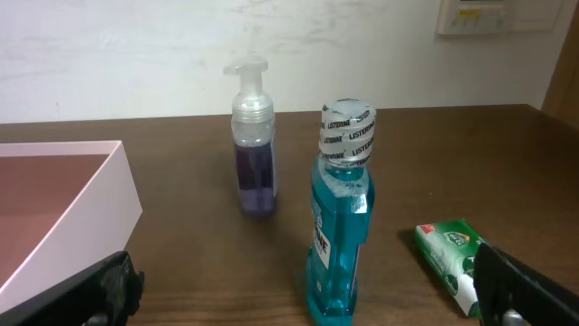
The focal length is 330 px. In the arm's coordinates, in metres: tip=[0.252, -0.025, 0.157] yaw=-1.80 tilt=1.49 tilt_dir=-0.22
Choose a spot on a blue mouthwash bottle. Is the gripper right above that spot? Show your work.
Blue mouthwash bottle: pixel (341, 180)
Spot straight below the gripper: below the image
Error right in the image ≈ 0.028 m
Error up in the image ≈ 0.091 m
Image right, in the arm's axes = (cos(yaw), sin(yaw)) = (cos(-1.80), sin(-1.80)) = (-0.227, -0.974)
Image up, in the arm's axes = (-sin(yaw), cos(yaw)) = (0.974, -0.227)
Move = error right · image right + error up · image up = 0.028 · (-0.227, -0.974) + 0.091 · (0.974, -0.227) = (0.082, -0.048) m
Target = tip + move = (0.252, -0.025) + (0.082, -0.048) = (0.334, -0.073) m
Length of the move = √(0.082² + (-0.048)²) = 0.095 m
Lined up (within 0.02 m)? 0.095 ≥ 0.02, so no
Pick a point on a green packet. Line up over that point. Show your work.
Green packet: pixel (449, 240)
Spot straight below the gripper: below the image
Error right in the image ≈ 0.141 m
Error up in the image ≈ 0.151 m
Image right, in the arm's axes = (cos(yaw), sin(yaw)) = (cos(-1.80), sin(-1.80)) = (-0.227, -0.974)
Image up, in the arm's axes = (-sin(yaw), cos(yaw)) = (0.974, -0.227)
Move = error right · image right + error up · image up = 0.141 · (-0.227, -0.974) + 0.151 · (0.974, -0.227) = (0.115, -0.172) m
Target = tip + move = (0.252, -0.025) + (0.115, -0.172) = (0.367, -0.197) m
Length of the move = √(0.115² + (-0.172)²) = 0.207 m
Lined up before moving (within 0.02 m)? 0.207 ≥ 0.02, so no
